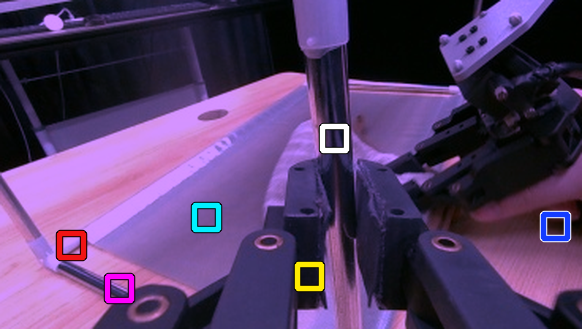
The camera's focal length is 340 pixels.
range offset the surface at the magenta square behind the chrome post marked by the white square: 15.7 cm
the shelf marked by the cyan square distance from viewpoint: 31.5 cm
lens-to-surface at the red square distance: 30.0 cm
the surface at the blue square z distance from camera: 24.6 cm
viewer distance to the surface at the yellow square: 7.9 cm
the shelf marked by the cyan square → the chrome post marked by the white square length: 24.8 cm
